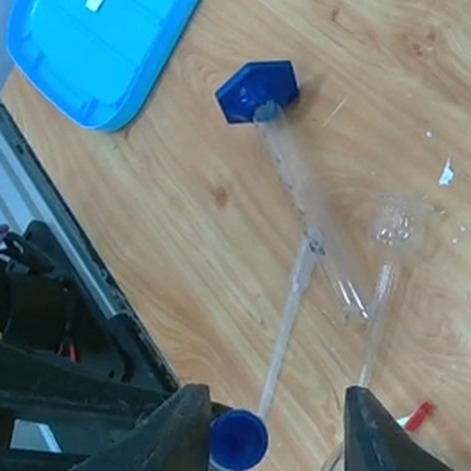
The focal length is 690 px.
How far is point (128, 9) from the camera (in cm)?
57.0
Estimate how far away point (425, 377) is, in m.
0.373
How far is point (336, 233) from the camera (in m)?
0.422
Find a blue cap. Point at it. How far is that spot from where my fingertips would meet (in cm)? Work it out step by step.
Where the fingertips would meet: at (275, 401), depth ≈ 14.9 cm
Blue cap: at (265, 82), depth ≈ 42.8 cm
Forward = object depth − fingertip depth = 42.8 − 14.9 = 27.9 cm
Right of the fingertips ≈ -1.8 cm
Down from the fingertips ≈ -16.0 cm
Total distance = √(forward² + right² + down²) = √(27.9² + (-1.8)² + (-16.0)²) = 32.2 cm
